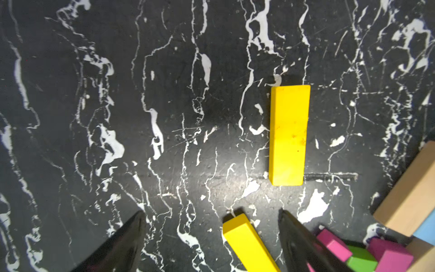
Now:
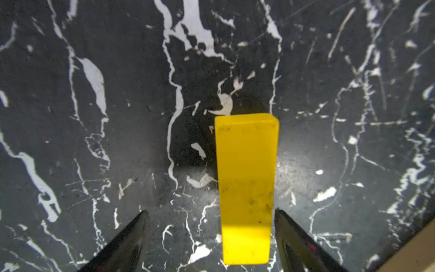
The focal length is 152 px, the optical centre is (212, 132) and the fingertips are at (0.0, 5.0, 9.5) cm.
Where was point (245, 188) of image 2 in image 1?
[290, 126]
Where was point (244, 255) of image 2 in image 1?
[287, 177]
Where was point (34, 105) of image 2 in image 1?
[168, 79]
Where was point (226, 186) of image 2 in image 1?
[279, 125]
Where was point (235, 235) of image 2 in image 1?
[282, 160]
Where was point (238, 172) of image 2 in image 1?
[286, 116]
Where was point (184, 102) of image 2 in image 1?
[254, 78]
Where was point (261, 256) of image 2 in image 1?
[298, 178]
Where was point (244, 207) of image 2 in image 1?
[289, 139]
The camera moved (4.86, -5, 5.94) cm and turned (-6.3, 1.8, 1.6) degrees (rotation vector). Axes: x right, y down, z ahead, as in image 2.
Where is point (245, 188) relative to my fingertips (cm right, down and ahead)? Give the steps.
Same point in image 1: (290, 126)
Lens distortion: small
Without the rotation = (290, 126) rotated by (6.3, -1.8, -1.6) degrees = (284, 107)
Shift in y = 107 - 188 = -81 px
Pixels from centre = 107 - 132 = -25 px
Depth = (focal length * move down - pixels from centre * move ahead) / shift = (152 * (-5) - (-25) * 5.94) / (-81) = (-760 - (-148.5)) / (-81) = -611.5 / (-81) = 7.5 cm
Right of the camera ≈ 1.6 cm
Down from the camera ≈ 2.6 cm
Offset = (right, down, depth) - fingertips = (1.6, 2.6, 7.5) - (0.0, 5.0, 9.5) = (1.6, -2.4, -2.0) cm
Between the fingers? no
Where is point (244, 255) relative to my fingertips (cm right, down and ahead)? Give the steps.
Same point in image 1: (287, 177)
Lens distortion: small
Without the rotation = (287, 177) rotated by (6.3, -1.8, -1.6) degrees = (280, 157)
Shift in y = 157 - 255 = -98 px
Pixels from centre = 157 - 132 = 25 px
Depth = (focal length * move down - pixels from centre * move ahead) / shift = (152 * (-5) - 25 * 5.94) / (-98) = (-760 - 148.5) / (-98) = -908.5 / (-98) = 9.3 cm
Right of the camera ≈ 1.9 cm
Down from the camera ≈ 7.0 cm
Offset = (right, down, depth) - fingertips = (1.9, 7.0, 9.3) - (0.0, 5.0, 9.5) = (1.9, 2.0, -0.2) cm
Between the fingers? maybe
